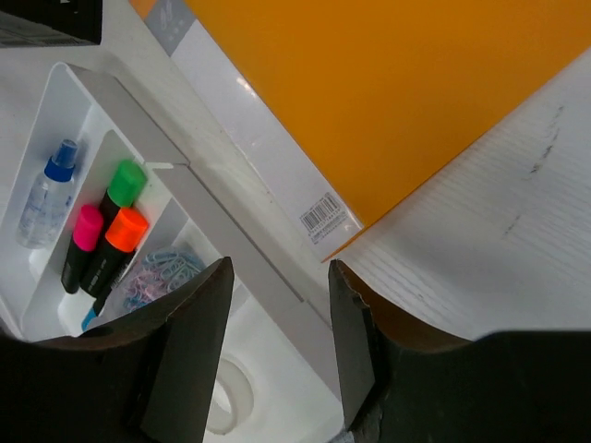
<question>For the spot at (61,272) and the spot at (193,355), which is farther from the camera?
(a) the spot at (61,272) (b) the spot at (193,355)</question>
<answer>(a)</answer>
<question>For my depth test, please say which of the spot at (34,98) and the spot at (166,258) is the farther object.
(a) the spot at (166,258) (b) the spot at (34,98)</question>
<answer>(b)</answer>
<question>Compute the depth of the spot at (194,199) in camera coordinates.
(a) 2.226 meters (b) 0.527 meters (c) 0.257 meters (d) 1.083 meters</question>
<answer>(c)</answer>
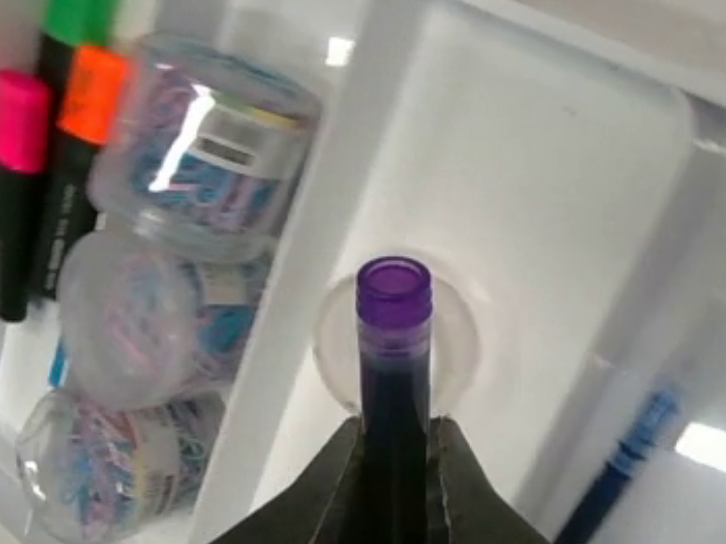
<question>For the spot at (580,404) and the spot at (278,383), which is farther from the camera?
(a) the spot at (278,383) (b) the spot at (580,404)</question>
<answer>(a)</answer>
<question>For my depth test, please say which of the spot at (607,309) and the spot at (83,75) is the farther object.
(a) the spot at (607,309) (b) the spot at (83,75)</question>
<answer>(b)</answer>
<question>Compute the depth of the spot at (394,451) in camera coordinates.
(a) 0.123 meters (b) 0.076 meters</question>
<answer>(a)</answer>
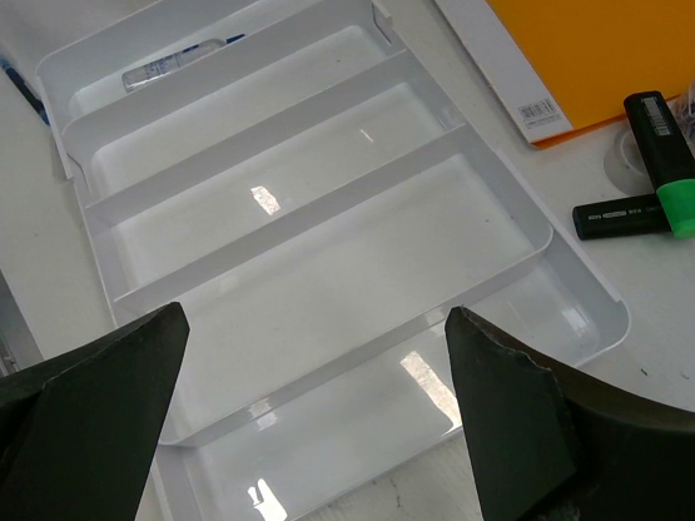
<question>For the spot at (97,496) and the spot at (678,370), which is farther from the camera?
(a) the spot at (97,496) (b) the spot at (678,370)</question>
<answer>(b)</answer>
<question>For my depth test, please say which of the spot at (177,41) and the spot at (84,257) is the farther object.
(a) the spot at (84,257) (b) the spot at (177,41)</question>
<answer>(b)</answer>
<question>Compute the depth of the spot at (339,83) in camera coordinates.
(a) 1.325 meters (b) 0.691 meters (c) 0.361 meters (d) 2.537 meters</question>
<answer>(c)</answer>
